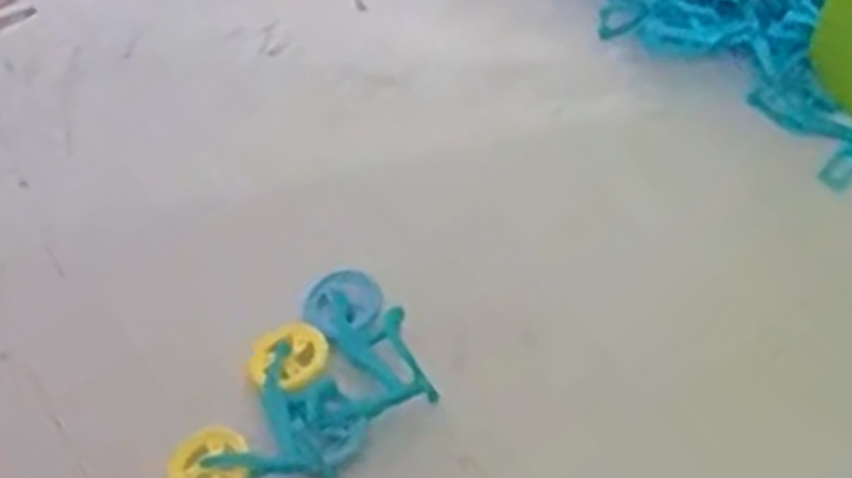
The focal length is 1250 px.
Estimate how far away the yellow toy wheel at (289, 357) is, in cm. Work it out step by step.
Endpoints: (247, 361), (331, 361)
True size ≈ 3.0 cm
Size in the image = 331 - 247 = 84 px
Depth = focal length * true size / size in the image = 1250 * 3.0 / 84 = 44.6 cm
